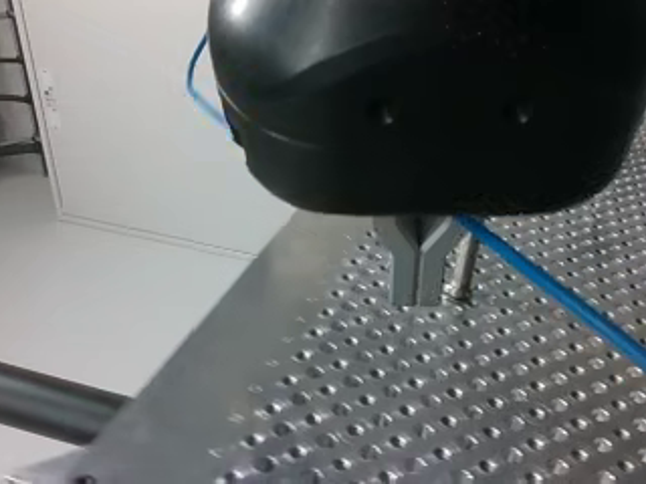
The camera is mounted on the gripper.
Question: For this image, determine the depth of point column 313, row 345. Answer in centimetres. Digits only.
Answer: 32.5

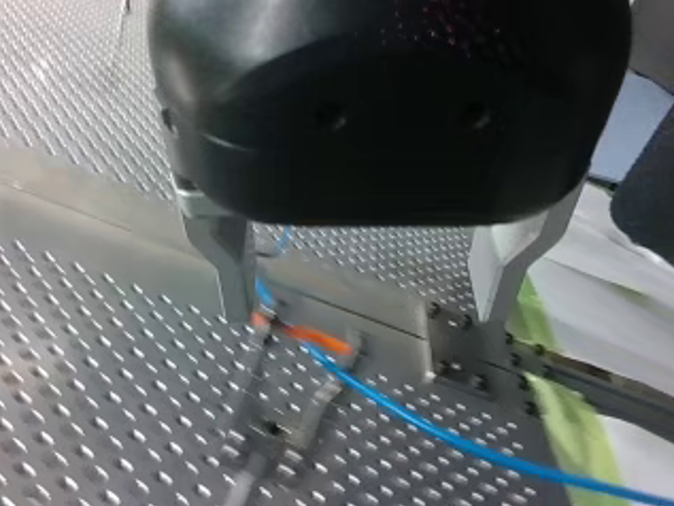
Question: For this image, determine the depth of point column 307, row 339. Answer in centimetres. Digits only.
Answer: 45.9

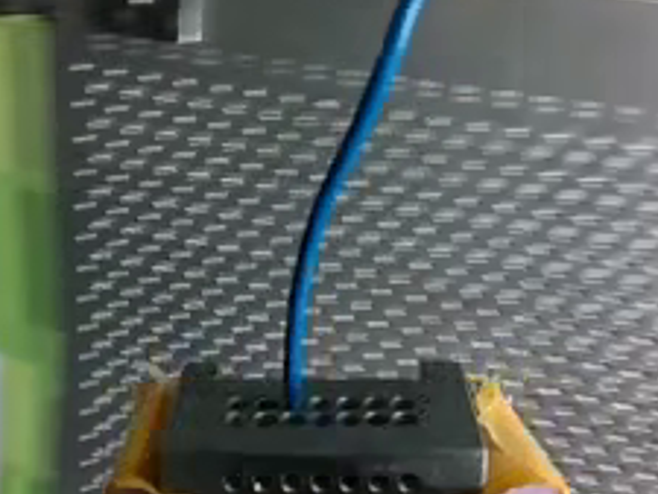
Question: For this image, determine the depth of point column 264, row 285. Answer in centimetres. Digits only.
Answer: 51.4

